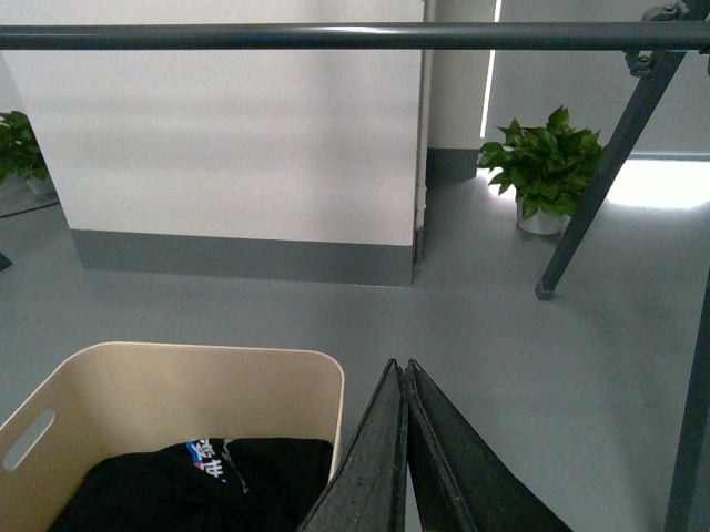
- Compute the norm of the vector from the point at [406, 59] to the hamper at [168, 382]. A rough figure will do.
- ~722 mm
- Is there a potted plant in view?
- Yes, there is a potted plant in view.
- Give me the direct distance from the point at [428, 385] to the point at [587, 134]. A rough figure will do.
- ~1395 mm
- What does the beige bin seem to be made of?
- Smooth plastic
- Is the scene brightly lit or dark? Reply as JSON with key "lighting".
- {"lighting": "brightly lit"}
